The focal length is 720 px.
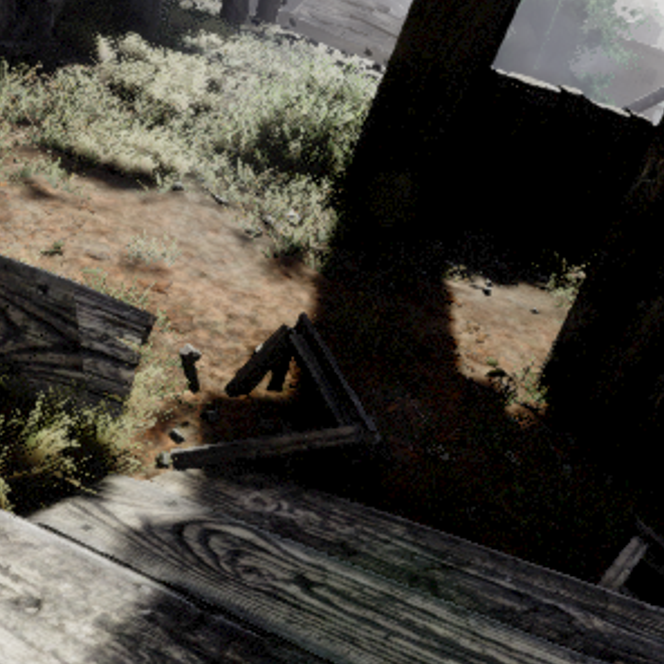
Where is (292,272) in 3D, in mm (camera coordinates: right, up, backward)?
(-192, 327, -3798)

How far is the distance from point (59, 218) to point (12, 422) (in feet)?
5.46

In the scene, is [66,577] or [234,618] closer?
[234,618]

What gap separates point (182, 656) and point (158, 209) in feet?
10.1

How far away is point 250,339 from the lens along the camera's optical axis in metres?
3.06

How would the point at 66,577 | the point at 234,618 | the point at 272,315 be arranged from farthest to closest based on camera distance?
the point at 272,315 > the point at 66,577 > the point at 234,618

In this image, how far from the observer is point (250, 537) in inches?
69.7

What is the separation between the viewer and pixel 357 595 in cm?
151

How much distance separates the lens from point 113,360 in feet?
7.11

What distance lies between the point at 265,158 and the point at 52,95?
163 centimetres

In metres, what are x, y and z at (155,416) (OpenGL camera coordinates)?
(-0.57, -0.27, -2.45)

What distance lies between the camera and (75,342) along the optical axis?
2165mm

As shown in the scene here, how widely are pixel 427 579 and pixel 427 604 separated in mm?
210

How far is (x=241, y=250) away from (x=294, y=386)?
129 cm

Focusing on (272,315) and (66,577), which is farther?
(272,315)

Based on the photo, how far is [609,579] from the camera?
75.4 inches

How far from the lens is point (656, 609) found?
1.61m

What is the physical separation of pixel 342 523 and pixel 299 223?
248cm

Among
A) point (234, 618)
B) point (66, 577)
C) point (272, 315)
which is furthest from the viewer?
point (272, 315)

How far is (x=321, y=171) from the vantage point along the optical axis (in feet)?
17.3

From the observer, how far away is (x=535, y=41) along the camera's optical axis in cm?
3596

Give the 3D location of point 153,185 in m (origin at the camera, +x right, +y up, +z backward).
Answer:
(-1.04, 0.89, -4.31)

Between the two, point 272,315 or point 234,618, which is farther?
point 272,315
